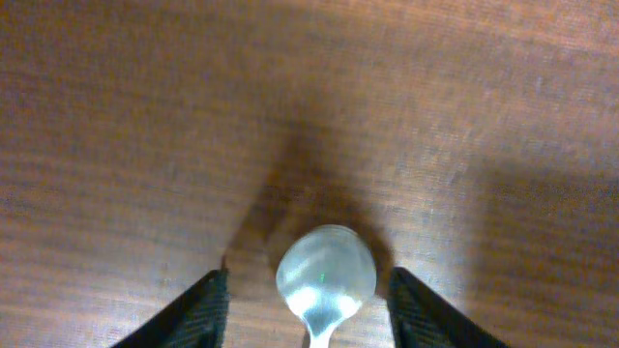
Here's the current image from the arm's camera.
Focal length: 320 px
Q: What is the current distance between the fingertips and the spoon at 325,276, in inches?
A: 0.4 inches.
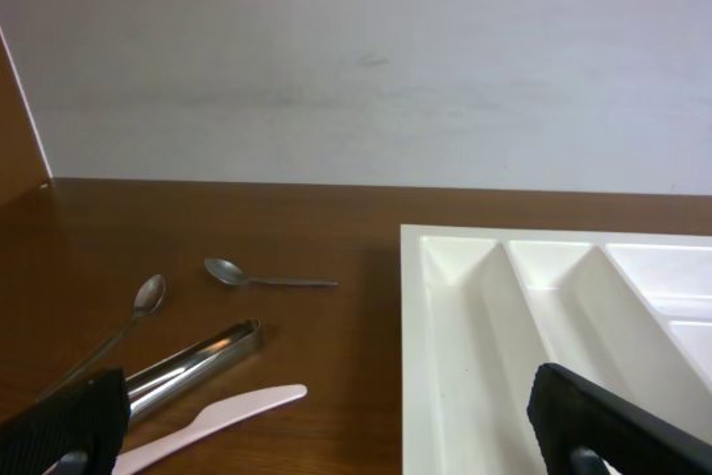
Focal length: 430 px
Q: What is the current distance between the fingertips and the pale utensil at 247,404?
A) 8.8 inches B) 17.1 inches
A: A)
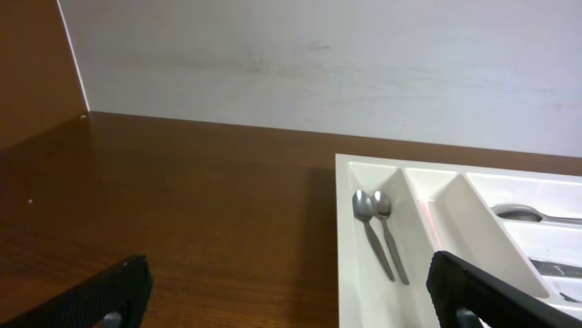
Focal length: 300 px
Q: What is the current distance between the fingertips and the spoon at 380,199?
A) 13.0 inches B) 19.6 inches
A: A)
